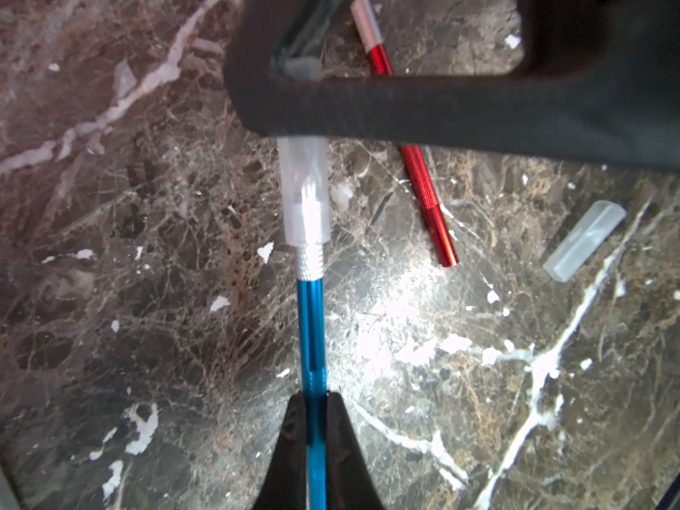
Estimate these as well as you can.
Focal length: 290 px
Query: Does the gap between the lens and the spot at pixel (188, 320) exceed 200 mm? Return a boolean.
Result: False
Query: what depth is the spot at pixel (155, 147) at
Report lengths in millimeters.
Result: 108
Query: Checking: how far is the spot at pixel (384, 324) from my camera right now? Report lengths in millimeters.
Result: 135
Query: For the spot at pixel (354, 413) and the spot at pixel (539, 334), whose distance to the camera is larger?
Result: spot at pixel (539, 334)
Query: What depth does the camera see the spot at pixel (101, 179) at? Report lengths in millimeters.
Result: 104
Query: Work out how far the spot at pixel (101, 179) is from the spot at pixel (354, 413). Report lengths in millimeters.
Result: 142
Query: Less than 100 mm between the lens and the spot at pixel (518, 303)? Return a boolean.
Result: False
